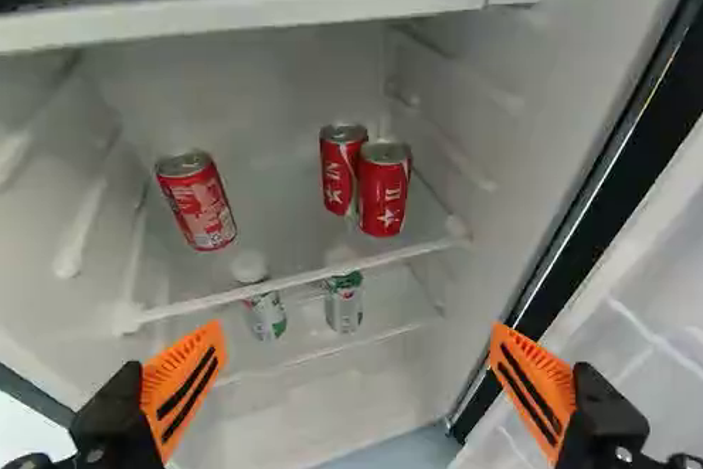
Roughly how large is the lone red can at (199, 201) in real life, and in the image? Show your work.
Physical span ≈ 10.6 cm
Opposite edges: (178, 157), (222, 247)
Apparent span = sqrt((222 - 178)^2 + (247 - 157)^2) = 100 px
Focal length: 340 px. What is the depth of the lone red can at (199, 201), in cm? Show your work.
Distance = focal length * physical span / apparent span = 340 * 10.6 / 100 = 36.0 cm
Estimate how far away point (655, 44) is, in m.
0.194
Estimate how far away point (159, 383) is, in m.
0.129
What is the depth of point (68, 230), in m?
0.291
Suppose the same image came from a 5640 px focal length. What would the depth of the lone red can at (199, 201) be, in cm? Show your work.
Distance = focal length * physical span / apparent span = 5640 * 10.6 / 100 = 597.8 cm
